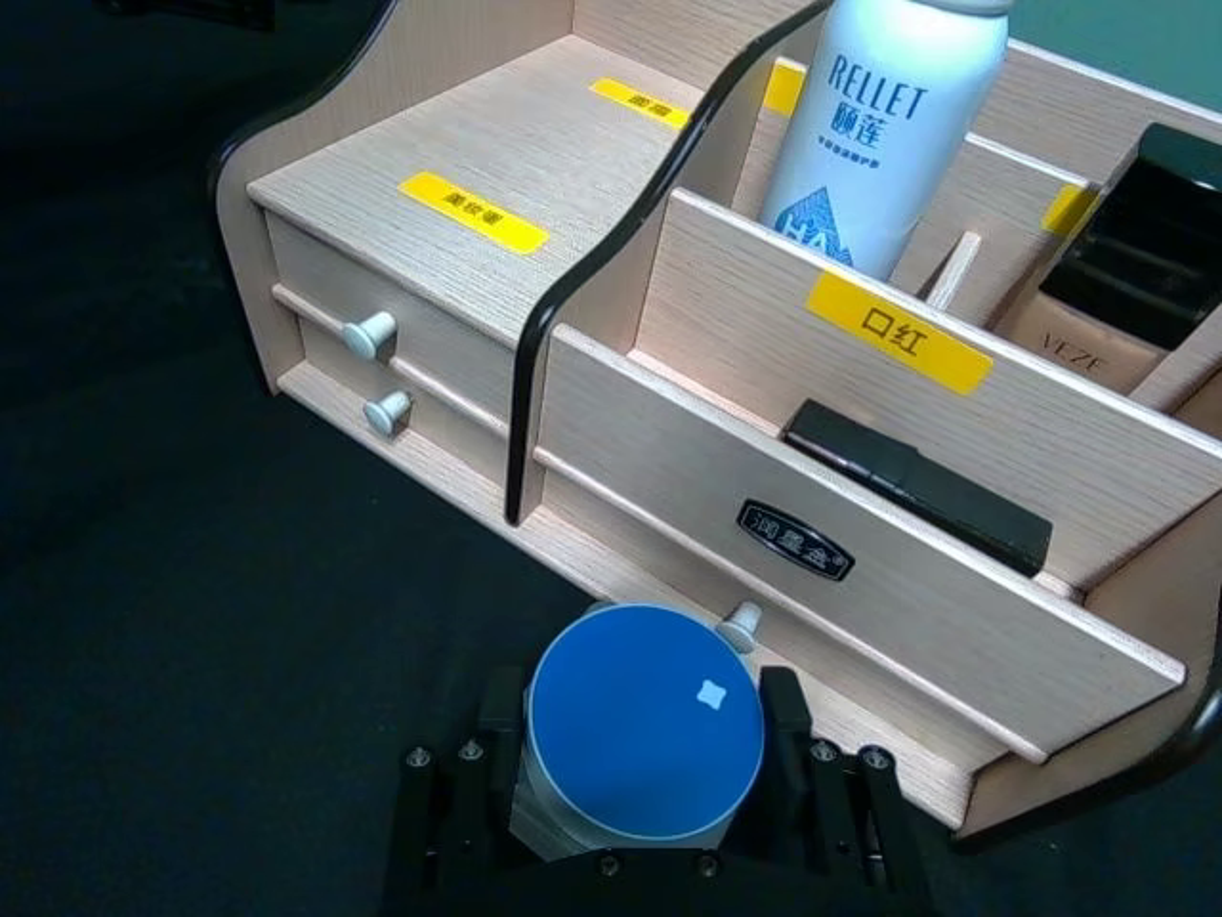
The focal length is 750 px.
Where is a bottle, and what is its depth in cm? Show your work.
Pixel: (902, 75)
Opposite edges: (806, 80), (959, 145)
Size in the image = √((959 - 806)² + (145 - 80)²) = 166 px
Actual size ≈ 4.1 cm
Distance from the camera = focal length × actual size / size in the image = 750 × 4.1 / 166 = 18.5 cm
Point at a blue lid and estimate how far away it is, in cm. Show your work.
Pixel: (642, 717)
Opposite edges: (537, 668), (754, 777)
Size in the image = √((754 - 537)² + (777 - 668)²) = 243 px
Actual size ≈ 4.7 cm
Distance from the camera = focal length × actual size / size in the image = 750 × 4.7 / 243 = 14.5 cm
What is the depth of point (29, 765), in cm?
19.2
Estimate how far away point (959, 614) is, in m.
0.173
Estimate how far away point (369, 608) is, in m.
0.231
